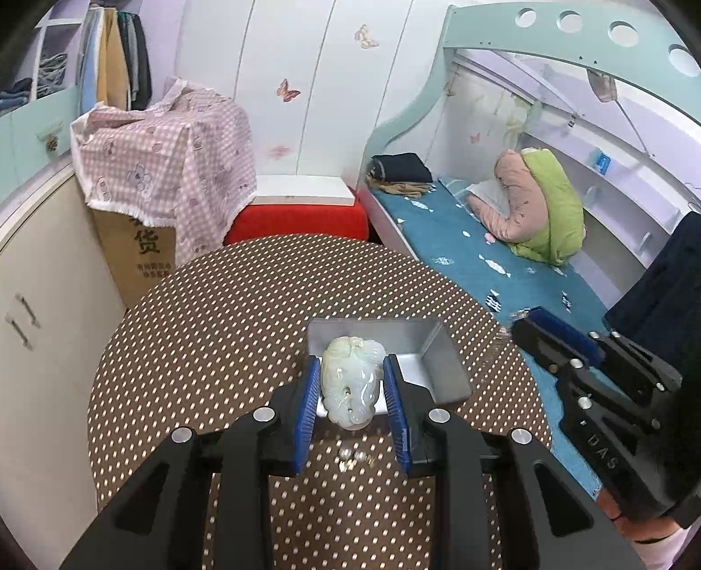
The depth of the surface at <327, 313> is 353 mm.
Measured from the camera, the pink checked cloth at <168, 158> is 600 mm away.
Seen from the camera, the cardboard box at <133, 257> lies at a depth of 803 mm.
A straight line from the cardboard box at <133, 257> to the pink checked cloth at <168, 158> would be 443 mm long.
